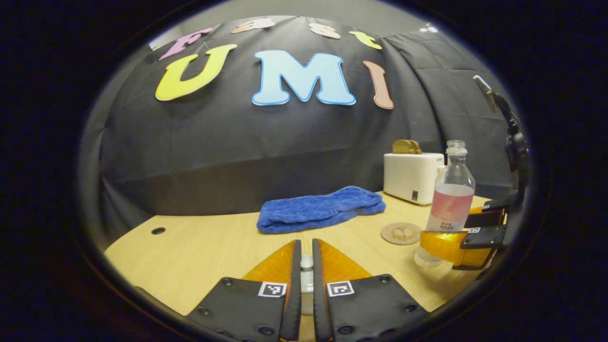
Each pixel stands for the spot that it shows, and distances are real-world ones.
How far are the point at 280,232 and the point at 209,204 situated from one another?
291 mm

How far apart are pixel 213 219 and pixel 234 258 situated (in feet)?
0.83

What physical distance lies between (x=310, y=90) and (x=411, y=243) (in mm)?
584

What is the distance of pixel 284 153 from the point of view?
474 mm

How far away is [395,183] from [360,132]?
0.817 ft

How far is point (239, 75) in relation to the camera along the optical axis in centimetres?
39.4

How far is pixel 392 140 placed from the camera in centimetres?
57.2

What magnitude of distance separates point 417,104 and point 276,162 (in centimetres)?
78.9

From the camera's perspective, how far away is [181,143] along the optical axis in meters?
0.38

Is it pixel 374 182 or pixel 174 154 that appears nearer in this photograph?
pixel 174 154

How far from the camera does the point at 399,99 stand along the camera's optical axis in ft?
1.83

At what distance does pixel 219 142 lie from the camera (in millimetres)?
416

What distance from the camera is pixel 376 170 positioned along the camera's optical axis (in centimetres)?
56.9

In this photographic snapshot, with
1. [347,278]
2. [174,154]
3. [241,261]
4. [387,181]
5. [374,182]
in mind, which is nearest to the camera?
[347,278]

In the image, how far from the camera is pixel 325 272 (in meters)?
0.08

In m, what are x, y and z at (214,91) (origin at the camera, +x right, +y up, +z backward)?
(-0.313, 0.335, -0.382)

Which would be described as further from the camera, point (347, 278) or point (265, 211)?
point (265, 211)

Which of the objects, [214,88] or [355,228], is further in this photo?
[214,88]

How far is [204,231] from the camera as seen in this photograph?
0.33m

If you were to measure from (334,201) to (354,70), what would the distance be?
631 mm

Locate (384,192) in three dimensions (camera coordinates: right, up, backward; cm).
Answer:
(34.2, -7.9, -57.9)

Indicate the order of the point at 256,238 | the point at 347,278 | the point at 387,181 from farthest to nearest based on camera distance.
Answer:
1. the point at 387,181
2. the point at 256,238
3. the point at 347,278

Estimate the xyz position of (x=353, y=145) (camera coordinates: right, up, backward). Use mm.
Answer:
(182, 129, -528)
